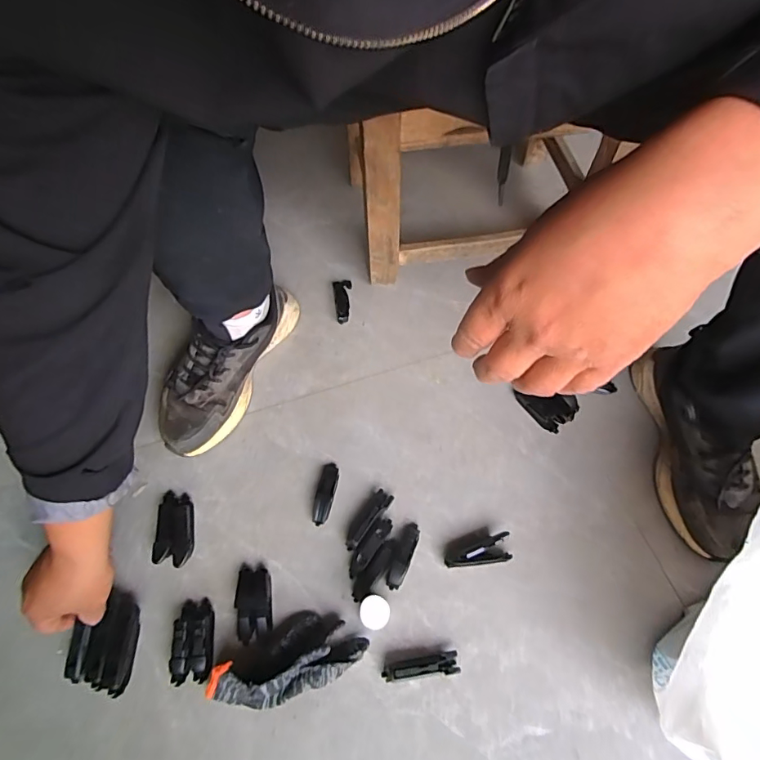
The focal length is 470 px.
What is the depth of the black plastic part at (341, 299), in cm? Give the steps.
Opposite edges: (341, 280), (347, 322)
Physical size ≈ 7.0 cm
Apparent size = sqrt((347 - 341)^2 + (322 - 280)^2) = 42 px
Depth = focal length * physical size / apparent size = 470 * 7.0 / 42 = 78.3 cm
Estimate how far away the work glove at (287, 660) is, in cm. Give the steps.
Opposite edges: (215, 700), (339, 616)
Physical size ≈ 16.3 cm
Apparent size = sqrt((339 - 215)^2 + (700 - 616)^2) = 150 px
Depth = focal length * physical size / apparent size = 470 * 16.3 / 150 = 51.1 cm
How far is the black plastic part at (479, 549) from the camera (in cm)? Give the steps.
Opposite edges: (443, 562), (510, 553)
Physical size ≈ 8.4 cm
Apparent size = sqrt((510 - 443)^2 + (562 - 553)^2) = 68 px
Depth = focal length * physical size / apparent size = 470 * 8.4 / 68 = 58.1 cm
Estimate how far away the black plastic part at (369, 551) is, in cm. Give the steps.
Opposite edges: (390, 519), (349, 577)
Physical size ≈ 8.8 cm
Apparent size = sqrt((390 - 349)^2 + (577 - 519)^2) = 71 px
Depth = focal length * physical size / apparent size = 470 * 8.8 / 71 = 58.3 cm
